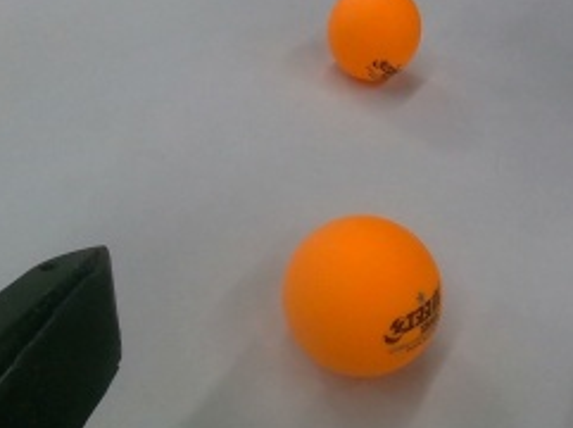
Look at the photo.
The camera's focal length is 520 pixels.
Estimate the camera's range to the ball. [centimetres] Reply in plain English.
Estimated at 11.2 cm.
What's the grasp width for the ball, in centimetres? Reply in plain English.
That'd be about 3.6 cm.
